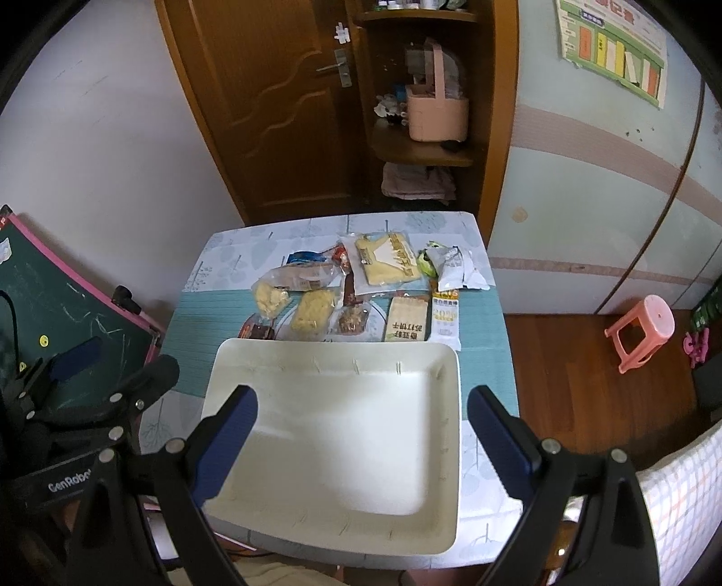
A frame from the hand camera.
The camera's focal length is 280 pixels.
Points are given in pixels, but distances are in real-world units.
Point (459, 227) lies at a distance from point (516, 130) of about 308 mm.
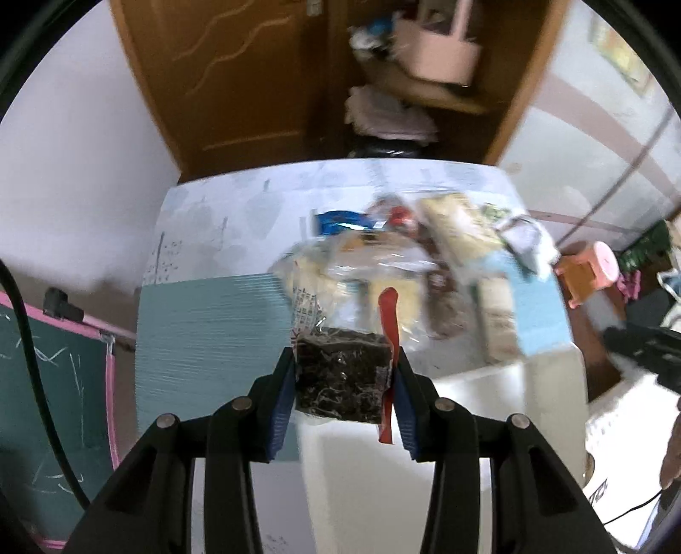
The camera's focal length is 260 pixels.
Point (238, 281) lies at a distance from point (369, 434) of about 243 mm.
